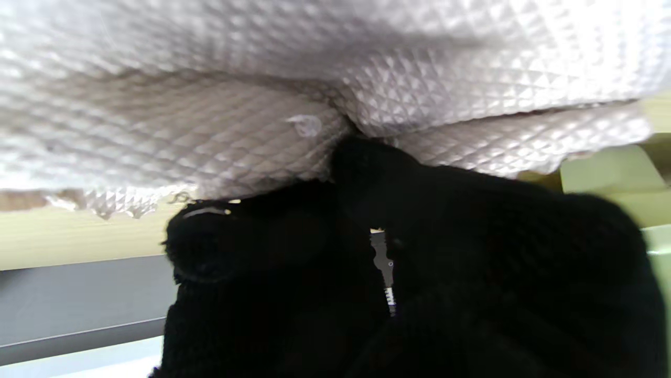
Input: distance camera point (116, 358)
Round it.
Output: Roughly 17 in.
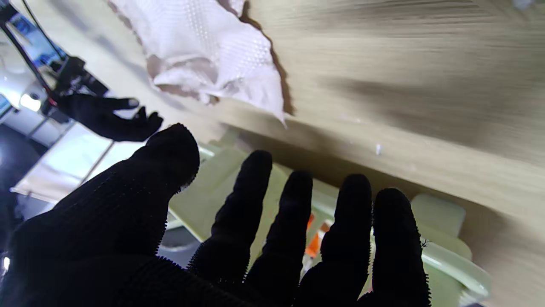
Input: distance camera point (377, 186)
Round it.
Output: Roughly 11 in.
